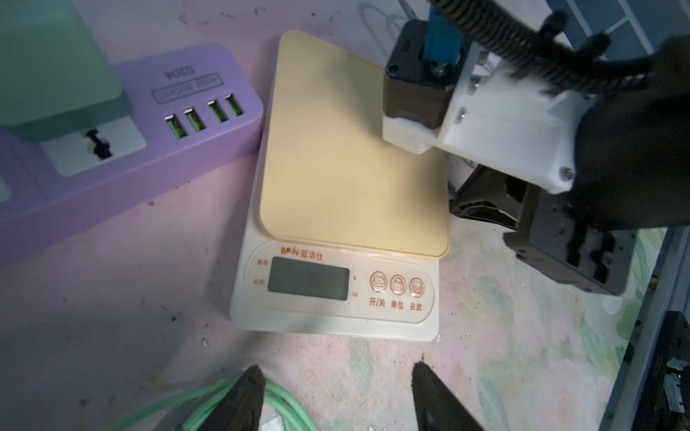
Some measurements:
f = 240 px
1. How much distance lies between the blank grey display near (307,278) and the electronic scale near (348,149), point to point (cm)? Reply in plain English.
They're about 8.1 centimeters apart.
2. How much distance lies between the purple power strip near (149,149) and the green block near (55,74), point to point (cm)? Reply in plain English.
They're about 3.4 centimeters apart.
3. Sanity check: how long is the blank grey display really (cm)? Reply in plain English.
I'd put the blank grey display at 4.5 centimeters.
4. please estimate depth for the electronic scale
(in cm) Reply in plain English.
That's 15.7 centimeters.
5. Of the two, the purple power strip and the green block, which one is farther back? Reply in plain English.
The purple power strip lies farther out.
